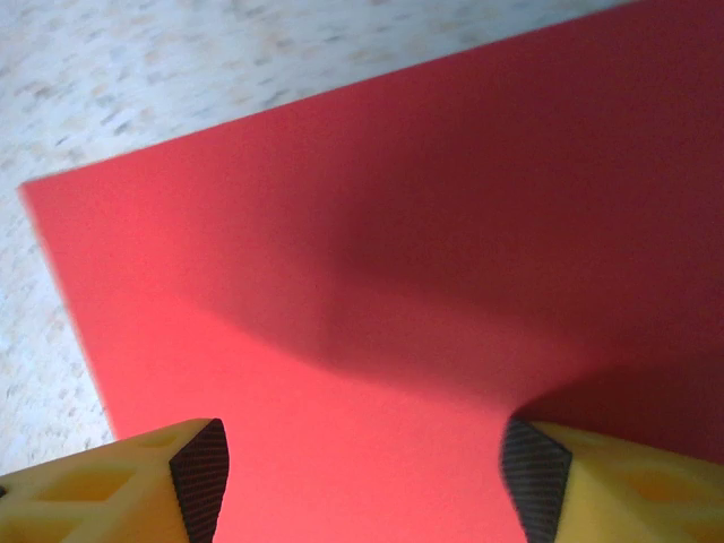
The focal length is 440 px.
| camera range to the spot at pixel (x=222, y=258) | 110mm |
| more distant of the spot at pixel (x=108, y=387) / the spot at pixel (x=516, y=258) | The spot at pixel (x=108, y=387) |
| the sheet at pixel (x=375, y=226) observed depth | 90mm |
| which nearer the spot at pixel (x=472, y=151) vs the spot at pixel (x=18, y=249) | The spot at pixel (x=472, y=151) |
